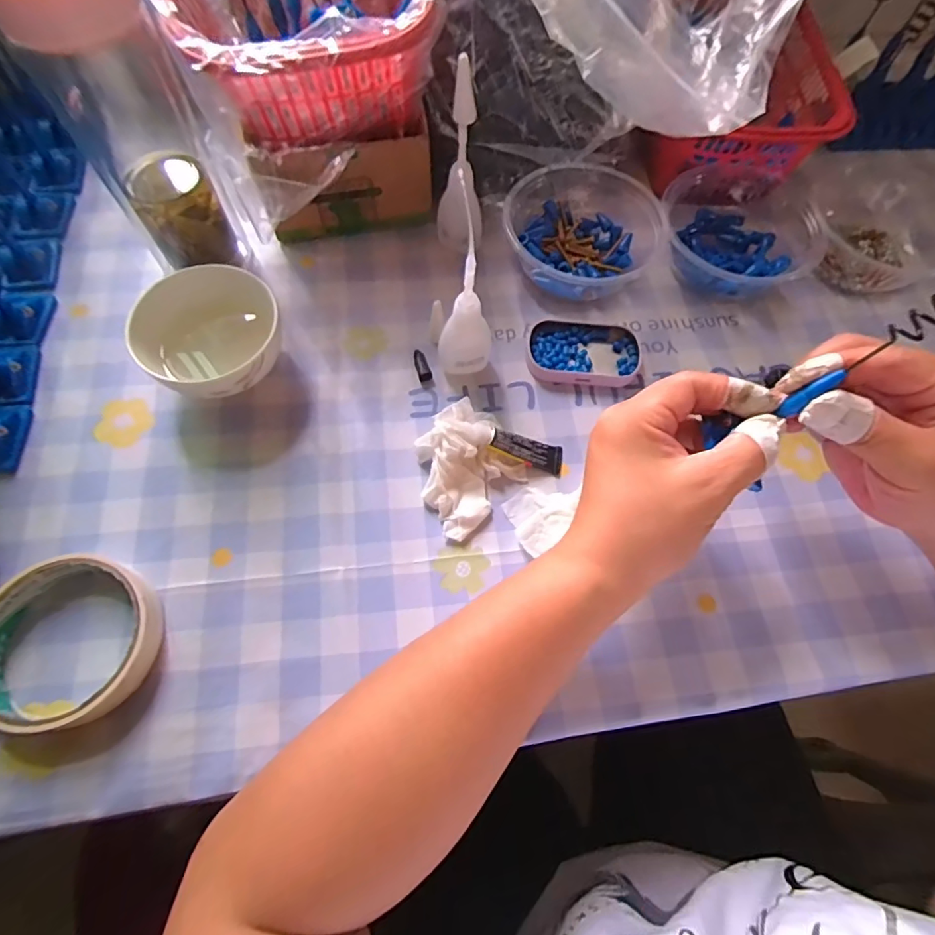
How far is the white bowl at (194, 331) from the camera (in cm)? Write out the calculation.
Edges: (125, 333), (281, 333)
Actual span ≈ 9.8 cm
Apparent span = 281 - 125 = 156 px
Focal length ≈ 510 px
Distance = focal length × actual span / apparent span = 510 × 9.8 / 156 = 32.0 cm
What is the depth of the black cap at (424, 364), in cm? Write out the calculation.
Edges: (416, 349), (427, 382)
Actual span ≈ 2.4 cm
Apparent span = √((427 - 416)² + (382 - 349)²) = 35 px
Distance = focal length × actual span / apparent span = 510 × 2.4 / 35 = 35.0 cm
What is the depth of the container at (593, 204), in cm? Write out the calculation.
Edges: (502, 223), (665, 223)
Actual span ≈ 12.5 cm
Apparent span = 665 - 502 = 163 px
Distance = focal length × actual span / apparent span = 510 × 12.5 / 163 = 39.1 cm
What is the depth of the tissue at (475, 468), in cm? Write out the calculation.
Edges: (432, 424), (490, 513)
Actual span ≈ 6.6 cm
Apparent span = √((490 - 432)² + (513 - 424)²) = 106 px
Distance = focal length × actual span / apparent span = 510 × 6.6 / 106 = 31.8 cm
